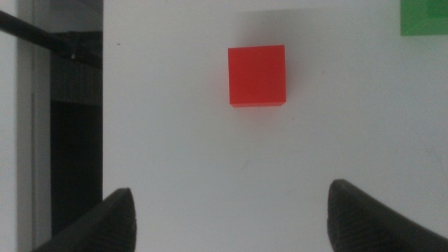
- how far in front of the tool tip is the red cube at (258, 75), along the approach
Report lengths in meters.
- 0.168 m
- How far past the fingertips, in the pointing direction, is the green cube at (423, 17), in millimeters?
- 186 mm
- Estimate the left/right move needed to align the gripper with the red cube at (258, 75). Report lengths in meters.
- Right by 0.026 m
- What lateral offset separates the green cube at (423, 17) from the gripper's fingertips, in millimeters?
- Right by 167 mm
